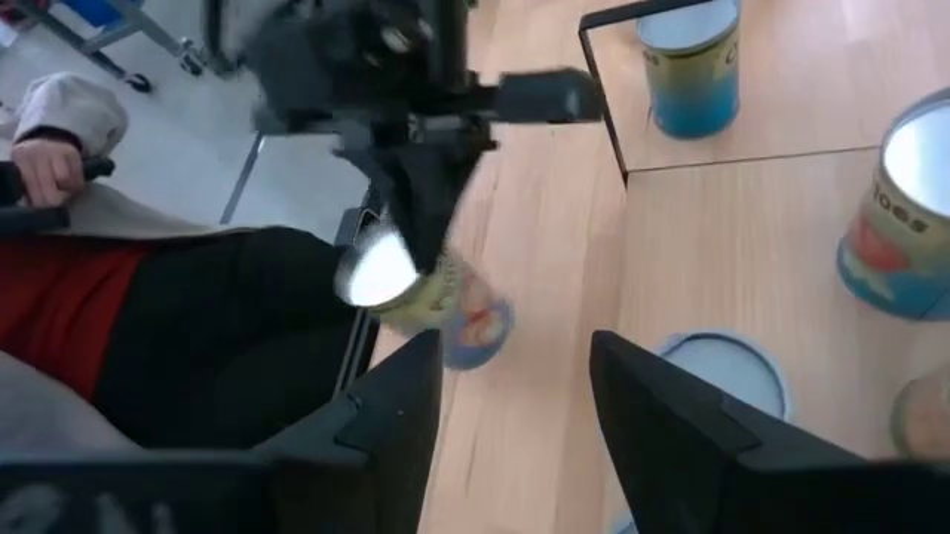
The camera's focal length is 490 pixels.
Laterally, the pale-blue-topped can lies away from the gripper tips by 11 centimeters right.
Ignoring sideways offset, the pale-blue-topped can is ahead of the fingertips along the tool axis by 11 centimeters.
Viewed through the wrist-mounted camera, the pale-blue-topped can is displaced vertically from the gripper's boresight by 7 centimeters down.
